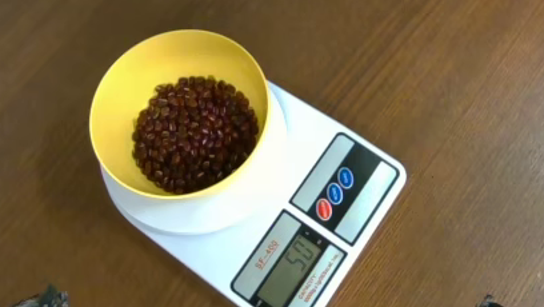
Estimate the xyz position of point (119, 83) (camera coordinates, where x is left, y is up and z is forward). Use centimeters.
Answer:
(10.6, 4.9, 30.4)

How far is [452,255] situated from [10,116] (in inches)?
15.53

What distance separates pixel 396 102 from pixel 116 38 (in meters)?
0.264

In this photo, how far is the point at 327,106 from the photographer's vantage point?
1.197 ft

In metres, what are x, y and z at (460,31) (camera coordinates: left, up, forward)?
(-0.164, 0.106, 0.377)

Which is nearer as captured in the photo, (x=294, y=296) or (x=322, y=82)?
(x=294, y=296)

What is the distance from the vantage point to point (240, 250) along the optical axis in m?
0.307

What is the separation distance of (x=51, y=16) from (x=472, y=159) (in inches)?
16.14

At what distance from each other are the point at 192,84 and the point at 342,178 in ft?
0.436

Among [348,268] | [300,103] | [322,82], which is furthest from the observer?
[322,82]

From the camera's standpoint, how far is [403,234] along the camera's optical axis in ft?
1.056

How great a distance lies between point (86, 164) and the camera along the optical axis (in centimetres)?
36.9

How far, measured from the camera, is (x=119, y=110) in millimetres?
309

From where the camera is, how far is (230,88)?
32.7 cm

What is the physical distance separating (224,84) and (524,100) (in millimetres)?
241

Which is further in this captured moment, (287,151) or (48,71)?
(48,71)

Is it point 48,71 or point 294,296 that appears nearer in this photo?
point 294,296

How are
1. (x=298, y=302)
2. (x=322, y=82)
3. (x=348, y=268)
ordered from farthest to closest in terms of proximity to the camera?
1. (x=322, y=82)
2. (x=348, y=268)
3. (x=298, y=302)

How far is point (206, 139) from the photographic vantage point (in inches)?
12.09

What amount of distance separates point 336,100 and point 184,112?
128mm

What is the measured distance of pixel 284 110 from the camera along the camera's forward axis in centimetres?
34.2

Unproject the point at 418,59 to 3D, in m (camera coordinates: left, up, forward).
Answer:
(-0.125, 0.080, 0.372)

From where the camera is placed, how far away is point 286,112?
1.118 feet
